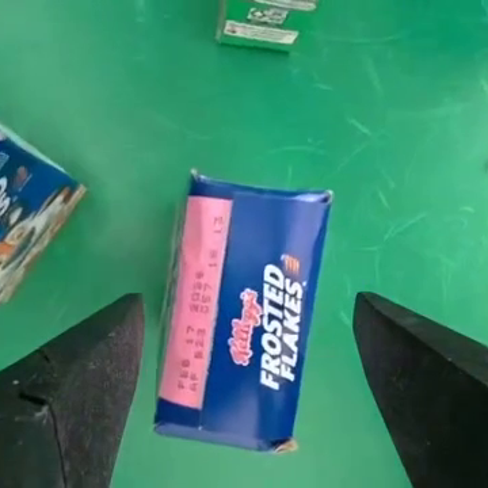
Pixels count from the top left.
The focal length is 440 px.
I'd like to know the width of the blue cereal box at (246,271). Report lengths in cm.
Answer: 3.8 centimetres
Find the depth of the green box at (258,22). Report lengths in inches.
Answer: 8.4 inches
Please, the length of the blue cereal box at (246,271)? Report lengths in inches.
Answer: 2.7 inches
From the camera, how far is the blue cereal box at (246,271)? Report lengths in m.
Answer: 0.119 metres
